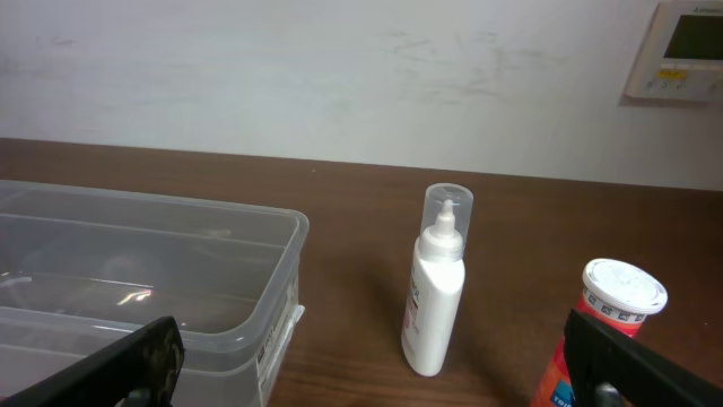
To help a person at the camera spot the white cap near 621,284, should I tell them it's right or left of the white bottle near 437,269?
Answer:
right
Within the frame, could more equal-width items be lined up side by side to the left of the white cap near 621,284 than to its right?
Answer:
yes
